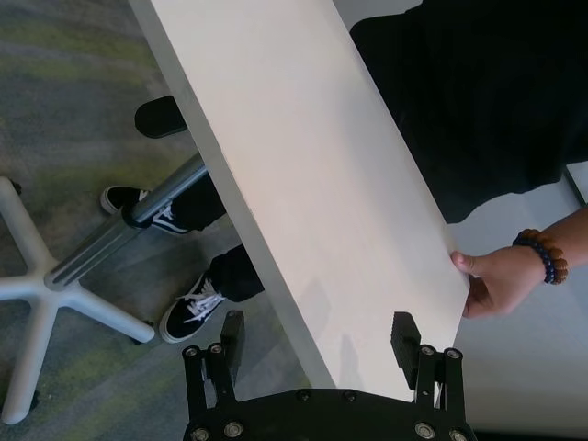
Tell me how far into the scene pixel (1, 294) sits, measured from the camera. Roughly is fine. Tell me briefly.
The depth of pixel (1, 294) is 68 cm.
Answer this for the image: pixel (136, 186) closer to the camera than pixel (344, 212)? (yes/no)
No.
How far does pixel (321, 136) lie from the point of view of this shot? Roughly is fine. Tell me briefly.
From the viewpoint of this photo, pixel (321, 136) is 31 cm away.
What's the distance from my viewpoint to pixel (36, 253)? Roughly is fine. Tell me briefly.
Seen from the camera, pixel (36, 253) lies at a depth of 73 cm.
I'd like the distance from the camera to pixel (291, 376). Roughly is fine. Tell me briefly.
From where the picture was taken, pixel (291, 376) is about 127 cm away.
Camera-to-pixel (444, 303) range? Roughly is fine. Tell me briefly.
From where the picture was taken, pixel (444, 303) is about 38 cm away.
